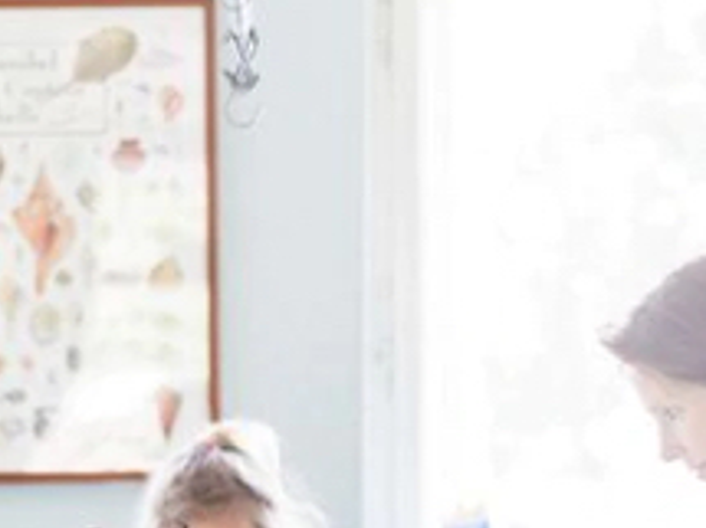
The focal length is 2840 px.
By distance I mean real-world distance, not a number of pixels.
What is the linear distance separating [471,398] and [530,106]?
497mm

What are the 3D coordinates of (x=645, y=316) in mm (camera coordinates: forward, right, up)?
(2968, 304, -55)

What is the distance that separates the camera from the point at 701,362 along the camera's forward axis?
2.93 metres

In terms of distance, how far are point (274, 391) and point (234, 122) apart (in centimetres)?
43

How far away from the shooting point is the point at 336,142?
4.49 metres

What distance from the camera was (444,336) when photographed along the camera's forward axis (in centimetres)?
473

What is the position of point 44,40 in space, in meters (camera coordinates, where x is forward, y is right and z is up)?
(4.47, -0.49, 0.35)

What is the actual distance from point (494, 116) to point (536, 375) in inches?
17.3

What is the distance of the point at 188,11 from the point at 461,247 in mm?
630

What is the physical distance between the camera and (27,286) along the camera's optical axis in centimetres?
447

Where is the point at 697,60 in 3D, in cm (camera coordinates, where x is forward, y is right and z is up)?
(477, 57, 34)

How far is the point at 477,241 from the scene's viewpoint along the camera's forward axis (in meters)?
4.74

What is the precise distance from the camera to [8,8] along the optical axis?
14.7 ft

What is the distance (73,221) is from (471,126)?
710 mm

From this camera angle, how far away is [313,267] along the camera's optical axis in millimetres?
4494

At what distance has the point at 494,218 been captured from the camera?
4.73 metres

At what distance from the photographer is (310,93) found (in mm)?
4485

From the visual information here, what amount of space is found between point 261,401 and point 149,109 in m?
0.49
